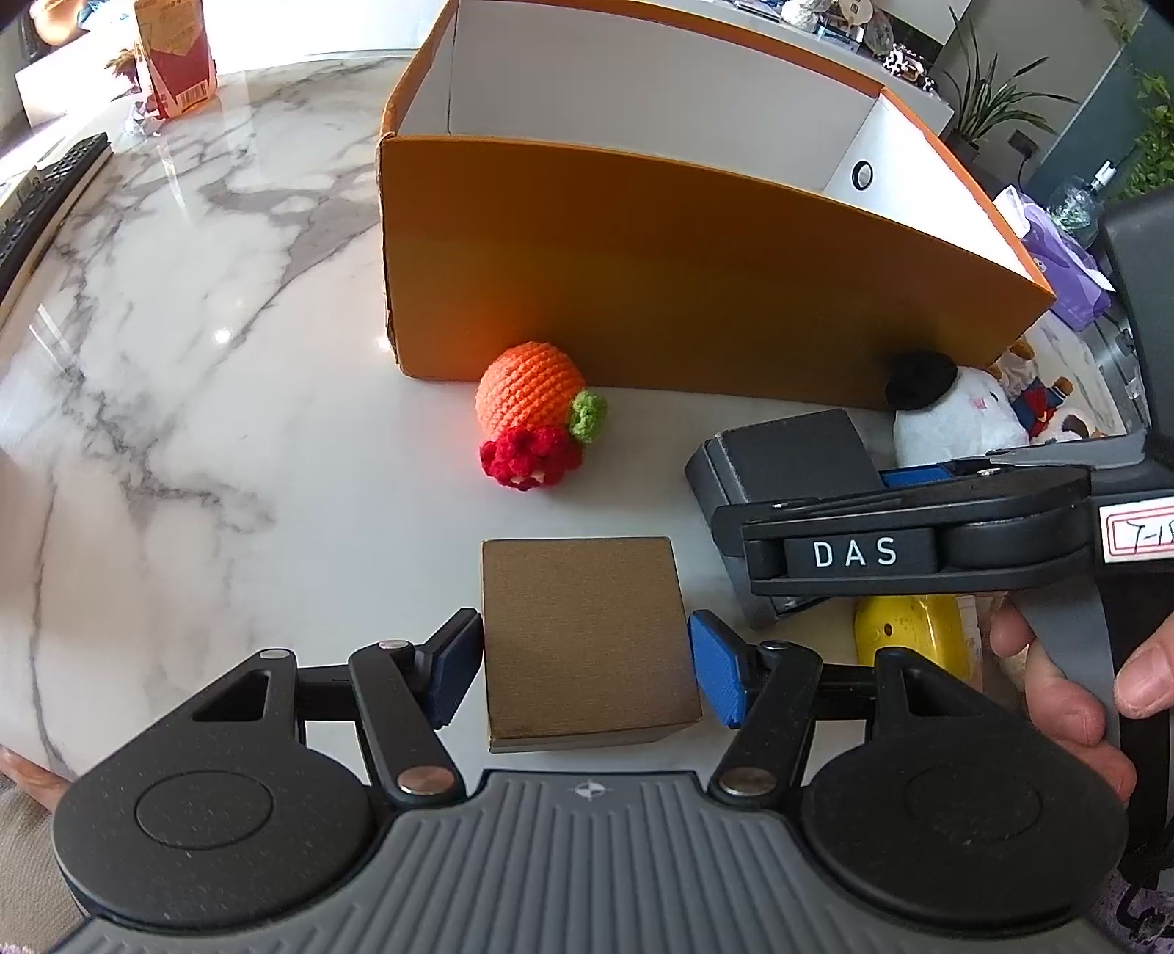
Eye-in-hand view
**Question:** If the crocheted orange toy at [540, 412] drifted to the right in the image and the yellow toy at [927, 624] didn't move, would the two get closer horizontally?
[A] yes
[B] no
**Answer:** [A]

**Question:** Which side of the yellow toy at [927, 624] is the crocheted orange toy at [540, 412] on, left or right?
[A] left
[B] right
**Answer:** [A]

